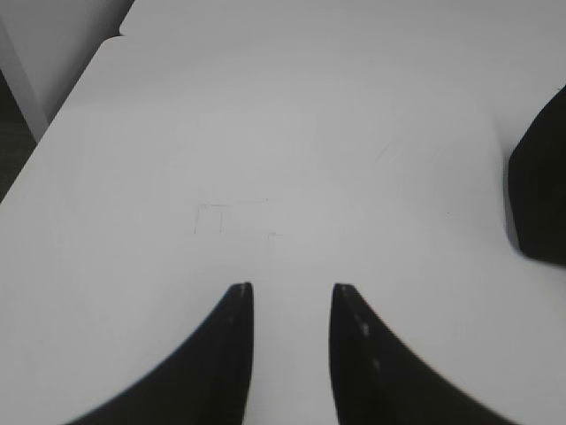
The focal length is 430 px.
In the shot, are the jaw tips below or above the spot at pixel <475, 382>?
above
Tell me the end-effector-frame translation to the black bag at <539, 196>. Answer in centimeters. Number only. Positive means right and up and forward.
[22.0, -5.9, 26.2]
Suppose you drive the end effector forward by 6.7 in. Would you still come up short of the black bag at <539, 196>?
yes
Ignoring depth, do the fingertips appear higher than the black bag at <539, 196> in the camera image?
no
